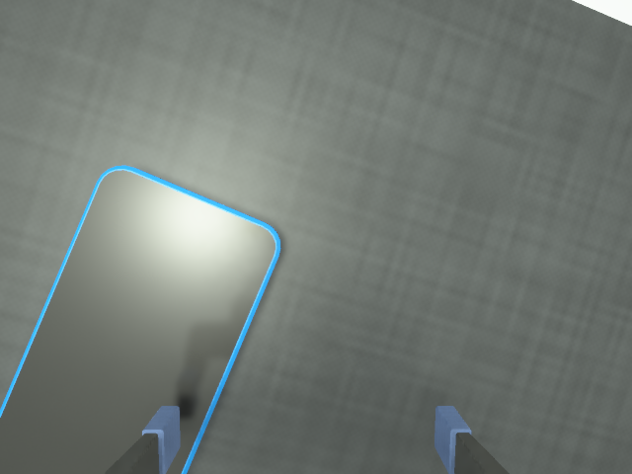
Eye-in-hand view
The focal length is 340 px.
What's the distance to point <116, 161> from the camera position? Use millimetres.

about 138 mm

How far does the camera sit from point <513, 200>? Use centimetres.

about 15.6 cm

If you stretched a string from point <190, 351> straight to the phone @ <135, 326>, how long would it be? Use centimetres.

about 2.3 cm

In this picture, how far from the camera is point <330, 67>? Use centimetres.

about 14.5 cm

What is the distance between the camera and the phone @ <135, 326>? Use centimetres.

about 13.4 cm

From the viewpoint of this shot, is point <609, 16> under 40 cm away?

yes

